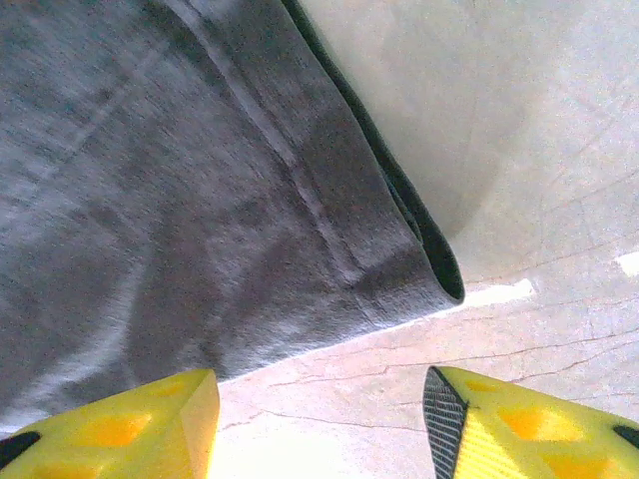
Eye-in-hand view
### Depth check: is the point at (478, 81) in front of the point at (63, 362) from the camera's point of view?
Yes

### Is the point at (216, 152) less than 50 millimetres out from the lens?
No

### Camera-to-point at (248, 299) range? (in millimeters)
124 millimetres

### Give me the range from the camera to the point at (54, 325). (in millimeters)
151 millimetres

